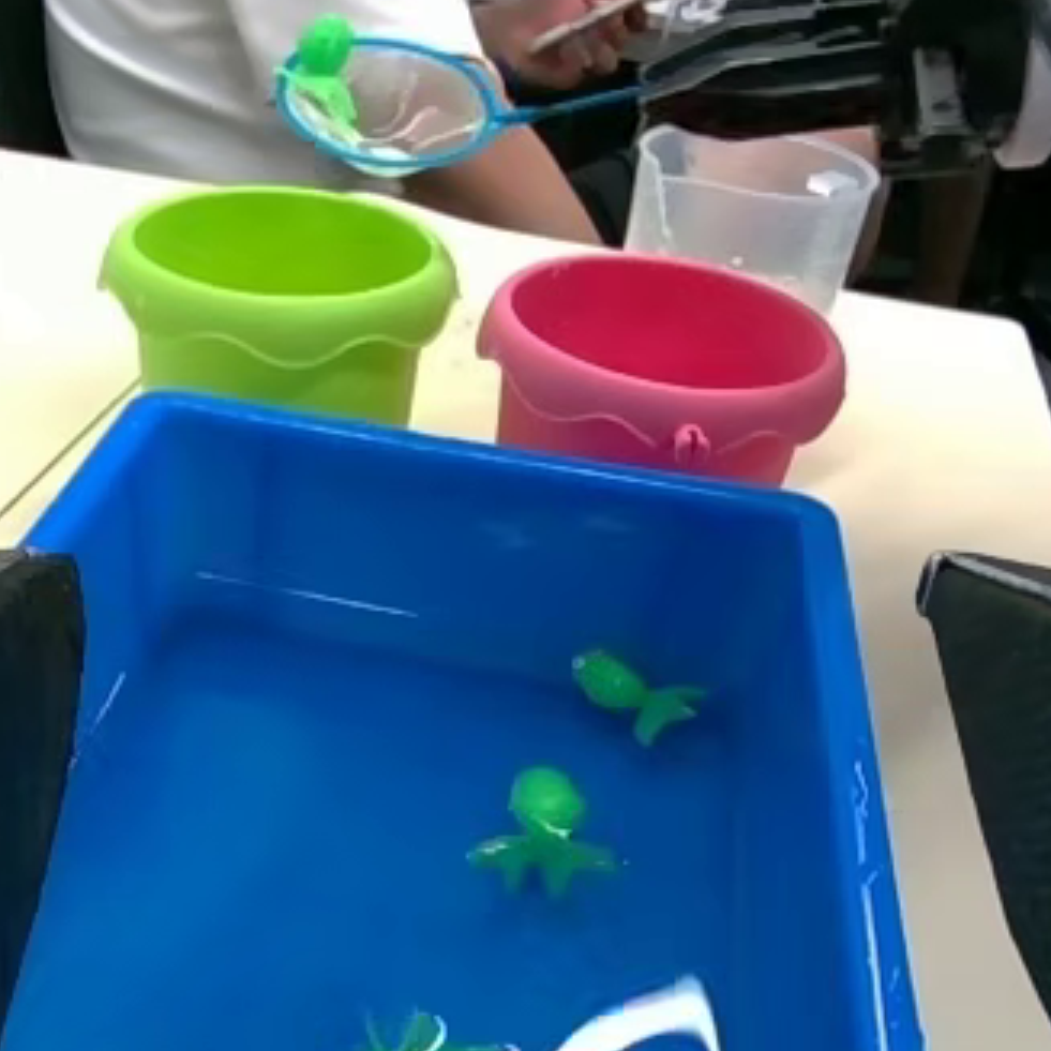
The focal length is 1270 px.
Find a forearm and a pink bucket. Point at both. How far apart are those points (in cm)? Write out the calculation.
Forearm: at (515, 188), depth ≈ 79.6 cm
Pink bucket: at (734, 351), depth ≈ 41.1 cm
Difference in the image plane ≈ 19.8 cm
Depth difference = 79.6 - 41.1 = 38.5 cm
Straight-line distance = √(difference in the image plane² + depth difference²) = √(19.8² + 38.5²) = 43.3 cm
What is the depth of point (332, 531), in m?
0.352
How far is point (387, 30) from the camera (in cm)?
81.8
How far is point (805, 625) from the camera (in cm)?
29.0
